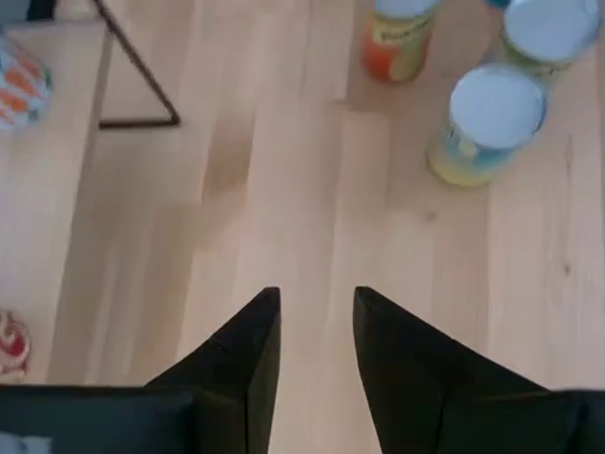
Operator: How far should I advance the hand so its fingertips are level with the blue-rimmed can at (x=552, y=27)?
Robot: 9.6 inches
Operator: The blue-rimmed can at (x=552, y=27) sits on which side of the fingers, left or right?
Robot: right
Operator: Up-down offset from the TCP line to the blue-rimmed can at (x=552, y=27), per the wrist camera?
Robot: up by 3.8 inches
